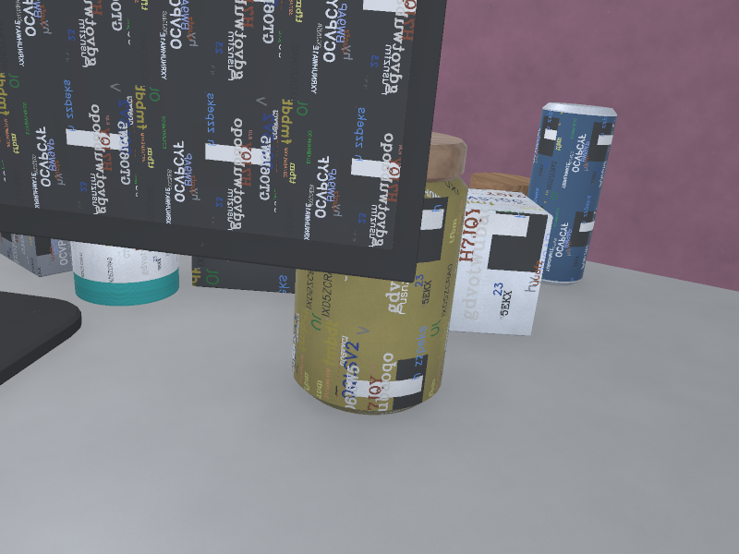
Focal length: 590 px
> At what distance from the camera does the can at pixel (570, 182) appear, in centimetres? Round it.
43cm
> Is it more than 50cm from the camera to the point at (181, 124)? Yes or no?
No
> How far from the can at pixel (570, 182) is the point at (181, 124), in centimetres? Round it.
31cm
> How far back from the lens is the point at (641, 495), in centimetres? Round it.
23cm
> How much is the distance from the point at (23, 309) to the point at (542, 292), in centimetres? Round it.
34cm
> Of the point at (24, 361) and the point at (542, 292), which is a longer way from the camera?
The point at (542, 292)
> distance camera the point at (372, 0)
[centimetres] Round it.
19cm
